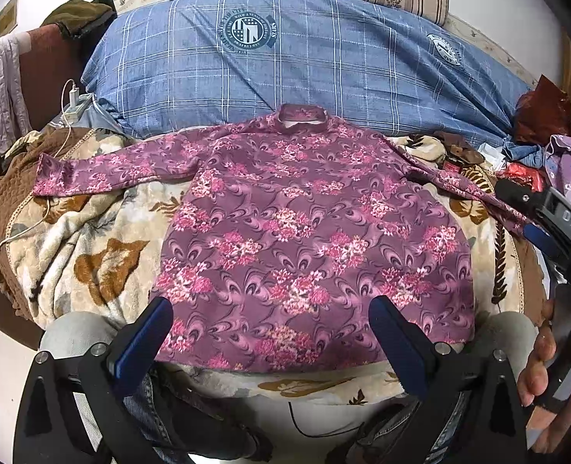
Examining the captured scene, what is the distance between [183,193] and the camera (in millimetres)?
377

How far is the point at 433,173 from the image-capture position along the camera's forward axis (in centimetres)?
44.8

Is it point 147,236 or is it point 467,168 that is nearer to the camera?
point 147,236

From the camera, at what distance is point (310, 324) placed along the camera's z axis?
0.262 m

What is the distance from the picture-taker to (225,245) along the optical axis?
30.8 centimetres

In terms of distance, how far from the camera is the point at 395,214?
339 millimetres

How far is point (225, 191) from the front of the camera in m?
0.352

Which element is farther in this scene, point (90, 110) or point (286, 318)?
point (90, 110)

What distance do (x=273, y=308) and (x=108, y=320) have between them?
220mm

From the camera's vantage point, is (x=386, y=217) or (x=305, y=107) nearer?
(x=386, y=217)

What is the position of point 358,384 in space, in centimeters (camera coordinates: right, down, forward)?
(12.6, 25.2, 32.5)

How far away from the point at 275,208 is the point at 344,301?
161 millimetres

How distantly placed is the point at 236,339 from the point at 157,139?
448mm

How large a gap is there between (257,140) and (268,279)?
1.072ft

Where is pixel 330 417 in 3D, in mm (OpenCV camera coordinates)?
(128, 489, 483)

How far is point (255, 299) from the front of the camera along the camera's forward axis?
0.273 meters

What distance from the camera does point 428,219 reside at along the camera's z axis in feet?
0.983

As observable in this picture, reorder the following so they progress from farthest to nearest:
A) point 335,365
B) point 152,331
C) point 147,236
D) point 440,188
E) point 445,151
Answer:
1. point 445,151
2. point 440,188
3. point 147,236
4. point 335,365
5. point 152,331

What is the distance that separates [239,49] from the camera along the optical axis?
46.3 centimetres

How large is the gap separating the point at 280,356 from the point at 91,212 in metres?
0.389

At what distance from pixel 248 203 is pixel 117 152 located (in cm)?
33.9

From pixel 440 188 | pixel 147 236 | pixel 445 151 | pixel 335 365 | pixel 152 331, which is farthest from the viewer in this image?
pixel 445 151

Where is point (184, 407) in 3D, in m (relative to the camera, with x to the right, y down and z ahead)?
(-0.132, 0.240, 0.239)
